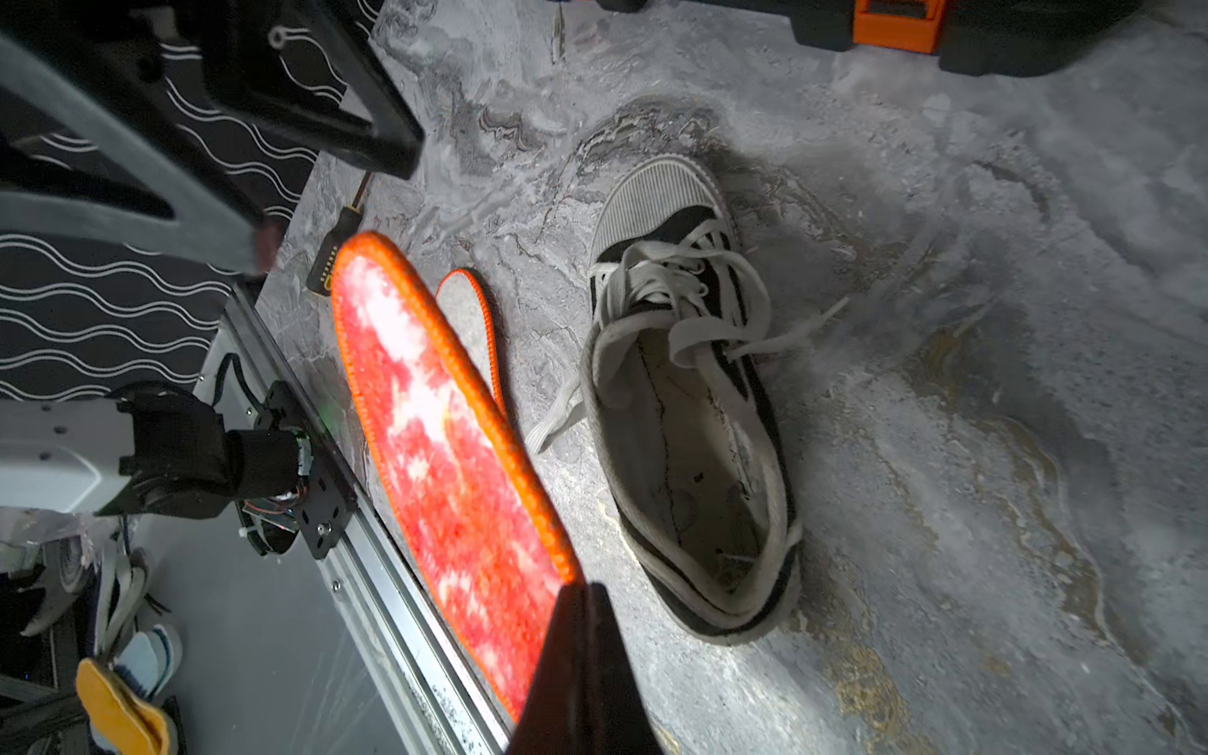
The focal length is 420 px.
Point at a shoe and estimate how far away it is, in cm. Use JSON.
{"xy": [686, 418], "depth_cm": 23.4}
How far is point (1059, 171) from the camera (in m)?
0.188
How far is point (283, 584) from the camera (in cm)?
43.8
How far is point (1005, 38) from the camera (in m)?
0.173
